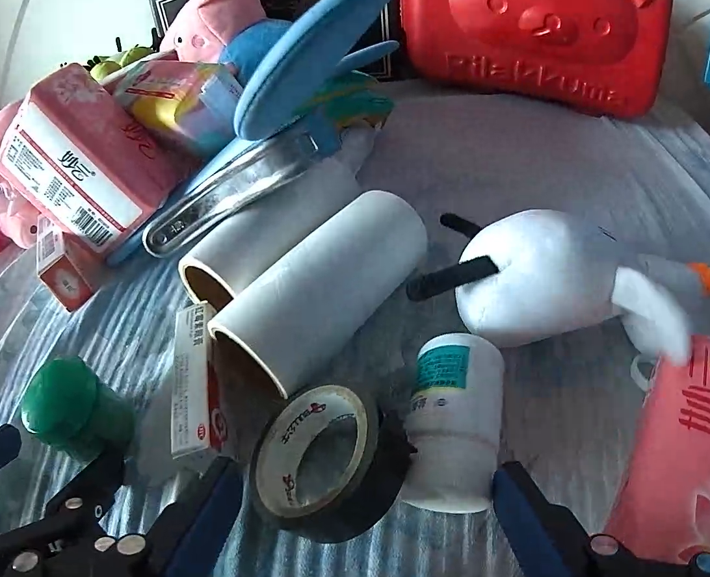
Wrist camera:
- the tape roll @ (329, 459) depth estimate: 144 mm
- est. distance pixel (642, 431) to the tape roll @ (329, 459): 116 mm
- closer: pixel (489, 167) or pixel (99, 128): pixel (99, 128)
- distance camera to pixel (428, 408): 123 mm
- depth at pixel (541, 296): 135 mm
- extra camera distance pixel (85, 439) compared to pixel (642, 431): 30 mm
- dist pixel (99, 128) to pixel (489, 167): 265 mm
- pixel (428, 408) → pixel (541, 296) length: 59 mm
